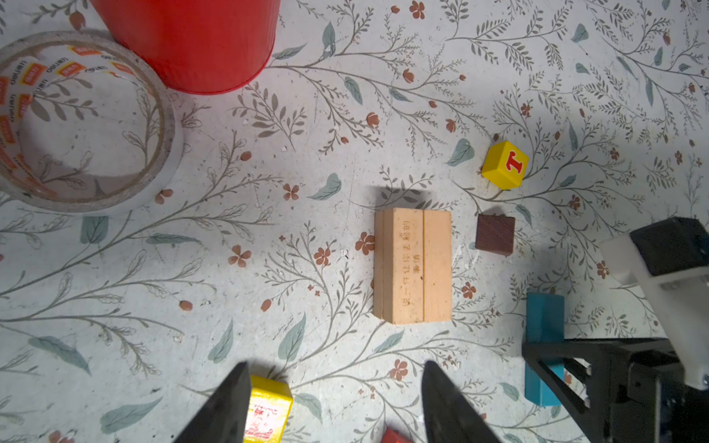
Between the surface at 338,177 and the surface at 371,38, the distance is 11.5 centimeters.
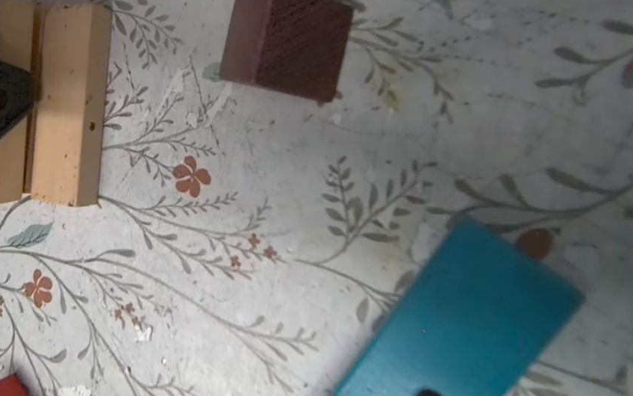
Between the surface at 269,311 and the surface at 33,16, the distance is 13.4 centimeters.
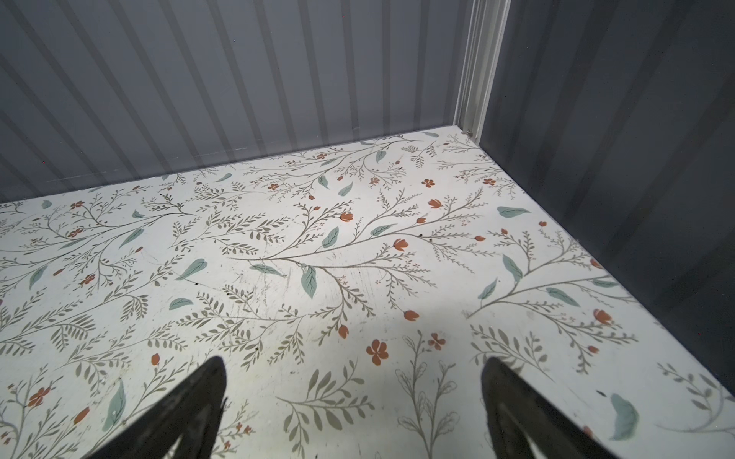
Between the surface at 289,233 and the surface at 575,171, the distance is 33.0 centimeters.
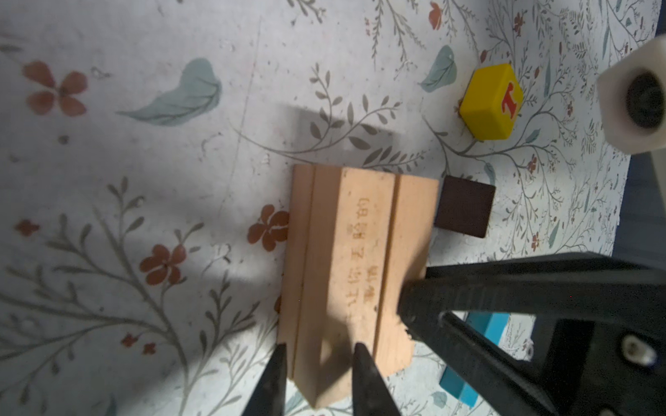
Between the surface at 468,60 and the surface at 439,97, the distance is 3.5 centimeters.
